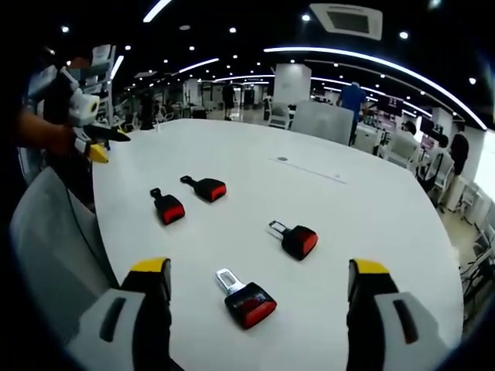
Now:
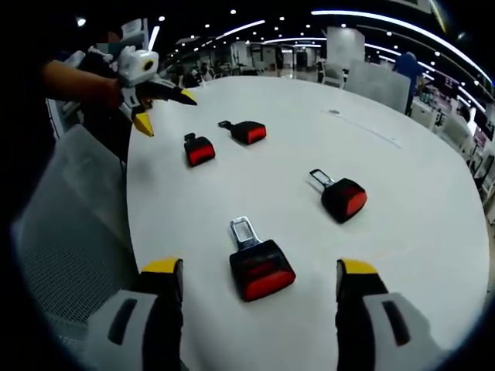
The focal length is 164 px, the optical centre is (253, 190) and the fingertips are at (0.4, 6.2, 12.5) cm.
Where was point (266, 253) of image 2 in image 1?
[251, 291]
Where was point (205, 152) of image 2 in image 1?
[176, 212]
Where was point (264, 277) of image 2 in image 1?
[256, 307]
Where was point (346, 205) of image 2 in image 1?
[302, 246]
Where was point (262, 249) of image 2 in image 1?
[247, 289]
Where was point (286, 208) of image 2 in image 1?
[255, 256]
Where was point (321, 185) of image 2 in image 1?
[280, 233]
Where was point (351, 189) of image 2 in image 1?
[304, 234]
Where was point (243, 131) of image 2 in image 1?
[206, 189]
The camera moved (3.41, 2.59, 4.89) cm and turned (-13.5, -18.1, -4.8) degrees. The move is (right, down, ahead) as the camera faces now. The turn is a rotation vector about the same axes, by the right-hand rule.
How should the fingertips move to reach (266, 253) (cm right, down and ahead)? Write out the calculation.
Same point in image 1: (251, 291)
Lens distortion: too large to triangulate
Depth by eye ≈ 13.1 cm
Right of the camera ≈ 1.1 cm
Down from the camera ≈ 5.3 cm
From the fingertips = (right, down, depth) − fingertips = (1.1, 5.3, 13.1) − (0.4, 6.2, 12.5) = (0.7, -0.9, 0.6) cm
Between the fingers? maybe
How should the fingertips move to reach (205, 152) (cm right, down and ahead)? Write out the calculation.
Same point in image 1: (176, 212)
Lens distortion: too large to triangulate
Depth by eye ≈ 27.3 cm
Right of the camera ≈ -8.4 cm
Down from the camera ≈ -6.6 cm
From the fingertips = (right, down, depth) − fingertips = (-8.4, -6.6, 27.3) − (0.4, 6.2, 12.5) = (-8.8, -12.8, 14.8) cm
Between the fingers? no
